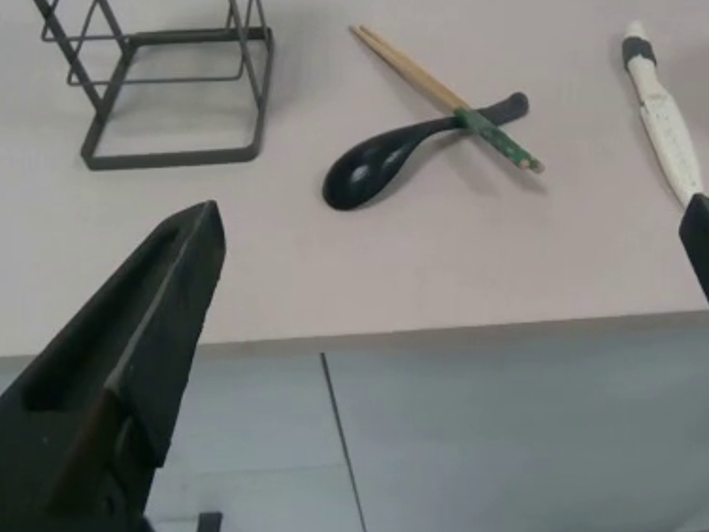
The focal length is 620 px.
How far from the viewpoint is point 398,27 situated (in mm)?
511

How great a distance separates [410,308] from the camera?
33.6 centimetres

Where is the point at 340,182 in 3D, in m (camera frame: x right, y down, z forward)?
(-0.008, -0.051, 0.372)

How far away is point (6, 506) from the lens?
6.9 centimetres

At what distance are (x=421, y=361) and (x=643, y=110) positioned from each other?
9.49 inches

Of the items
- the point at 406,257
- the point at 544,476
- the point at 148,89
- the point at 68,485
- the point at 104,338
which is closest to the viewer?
the point at 68,485

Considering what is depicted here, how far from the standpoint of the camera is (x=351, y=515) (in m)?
0.69

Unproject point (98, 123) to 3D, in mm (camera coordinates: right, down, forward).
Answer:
(-177, -100, 441)

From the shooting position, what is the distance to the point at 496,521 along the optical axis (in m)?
0.77

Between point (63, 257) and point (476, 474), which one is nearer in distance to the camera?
point (63, 257)

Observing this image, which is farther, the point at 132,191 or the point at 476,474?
the point at 476,474

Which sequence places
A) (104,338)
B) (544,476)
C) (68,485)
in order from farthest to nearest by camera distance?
(544,476), (104,338), (68,485)

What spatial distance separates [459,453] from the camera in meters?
0.54

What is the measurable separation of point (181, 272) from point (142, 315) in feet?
0.05

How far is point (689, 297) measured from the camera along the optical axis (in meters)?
0.33

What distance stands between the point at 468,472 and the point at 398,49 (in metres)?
0.39

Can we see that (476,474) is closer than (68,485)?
No

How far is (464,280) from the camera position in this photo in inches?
13.57

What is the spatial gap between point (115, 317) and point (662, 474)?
0.70 metres

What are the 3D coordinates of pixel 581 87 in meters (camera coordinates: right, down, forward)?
(0.173, -0.136, 0.447)

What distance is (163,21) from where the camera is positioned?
20.80 inches

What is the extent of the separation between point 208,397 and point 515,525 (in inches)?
21.61

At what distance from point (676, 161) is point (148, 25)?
1.415 feet
